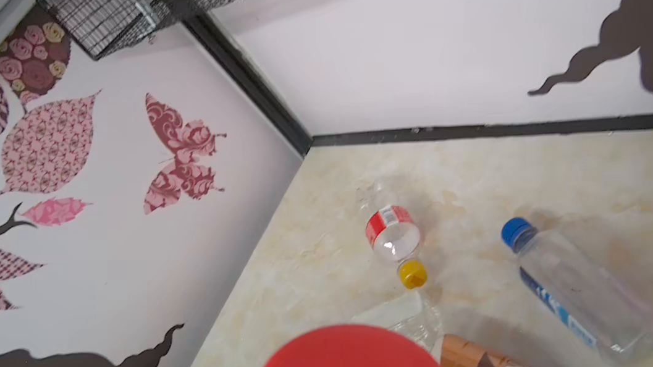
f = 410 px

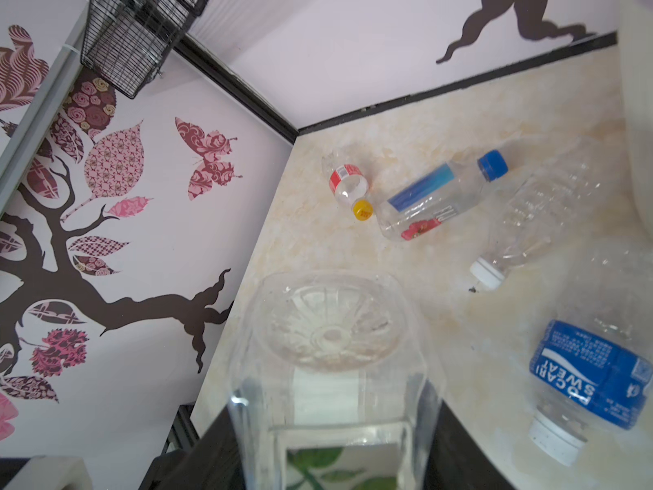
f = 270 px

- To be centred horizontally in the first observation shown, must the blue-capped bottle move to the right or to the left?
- left
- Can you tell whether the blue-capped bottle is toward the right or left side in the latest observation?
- right
